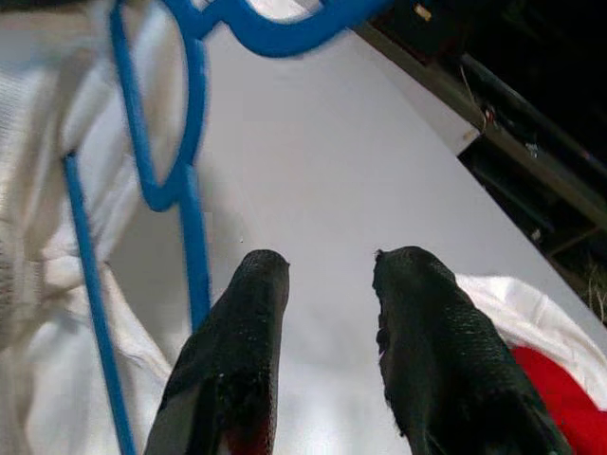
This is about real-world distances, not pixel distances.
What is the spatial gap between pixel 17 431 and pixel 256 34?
186mm

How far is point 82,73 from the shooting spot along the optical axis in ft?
0.459

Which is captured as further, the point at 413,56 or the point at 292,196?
the point at 413,56

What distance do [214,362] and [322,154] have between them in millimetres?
383

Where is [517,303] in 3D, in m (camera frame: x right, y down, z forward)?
(0.241, 0.091, 0.422)

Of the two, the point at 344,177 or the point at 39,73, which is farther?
the point at 344,177

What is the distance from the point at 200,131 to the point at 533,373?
357 millimetres

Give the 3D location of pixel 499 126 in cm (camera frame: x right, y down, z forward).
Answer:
(66.8, -31.8, 127.5)

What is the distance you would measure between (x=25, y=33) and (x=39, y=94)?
0.019 meters

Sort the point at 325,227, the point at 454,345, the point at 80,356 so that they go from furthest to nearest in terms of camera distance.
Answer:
the point at 325,227 → the point at 80,356 → the point at 454,345

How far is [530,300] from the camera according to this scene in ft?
1.410

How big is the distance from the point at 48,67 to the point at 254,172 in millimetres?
219

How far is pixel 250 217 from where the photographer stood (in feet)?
1.022

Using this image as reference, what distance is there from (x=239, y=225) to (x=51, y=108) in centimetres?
17.2

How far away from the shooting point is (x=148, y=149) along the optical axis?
0.425 feet

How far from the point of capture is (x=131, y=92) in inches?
5.10

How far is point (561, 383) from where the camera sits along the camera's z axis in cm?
32.4

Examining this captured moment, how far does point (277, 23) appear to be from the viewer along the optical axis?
0.267ft

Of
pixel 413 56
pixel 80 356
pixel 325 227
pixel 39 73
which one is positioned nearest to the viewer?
pixel 39 73

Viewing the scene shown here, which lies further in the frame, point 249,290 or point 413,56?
point 413,56

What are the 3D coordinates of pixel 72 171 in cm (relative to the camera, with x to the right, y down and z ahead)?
(-8.9, -2.0, 15.1)

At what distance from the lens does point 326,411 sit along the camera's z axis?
9.59 inches

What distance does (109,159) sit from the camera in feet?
0.482
